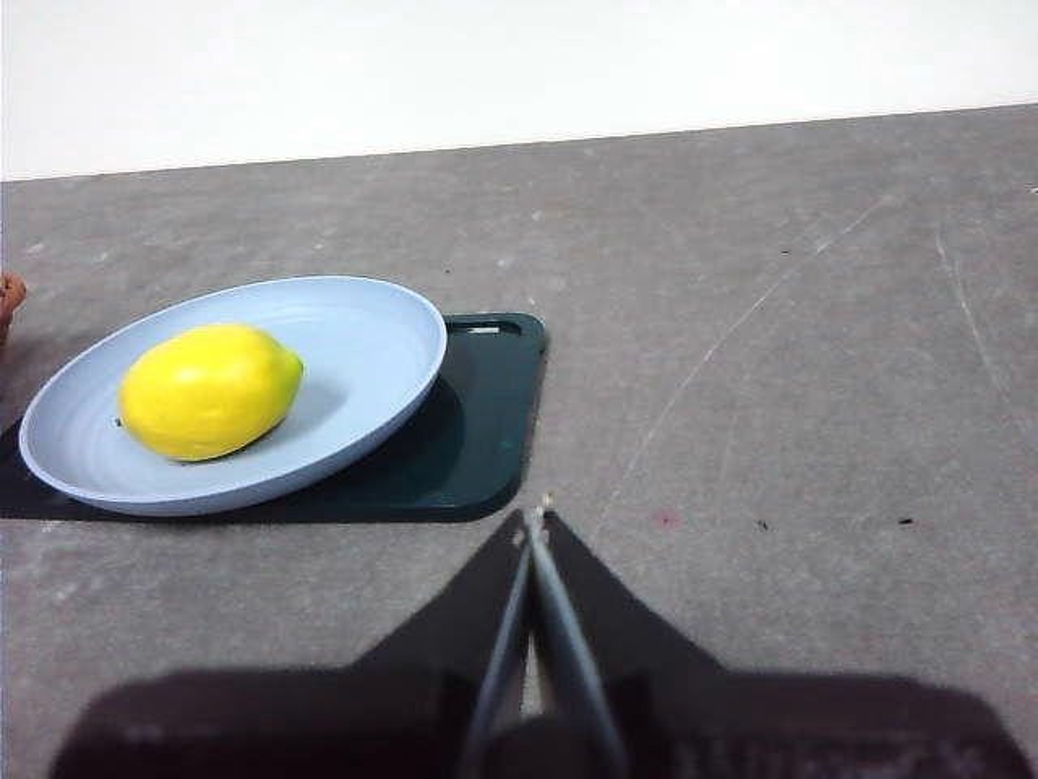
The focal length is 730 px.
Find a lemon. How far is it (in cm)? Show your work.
Position in the image: (206, 390)
Endpoints: (181, 333), (239, 449)
Size in the image = sqrt((239 - 181)^2 + (449 - 333)^2) = 130 px
Actual size: about 5.7 cm
Distance from the camera = focal length * actual size / size in the image = 730 * 5.7 / 130 = 32.0 cm
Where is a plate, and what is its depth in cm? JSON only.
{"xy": [368, 340], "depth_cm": 40.2}
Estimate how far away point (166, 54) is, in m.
0.704
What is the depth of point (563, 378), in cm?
38.1
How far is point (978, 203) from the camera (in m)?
0.504
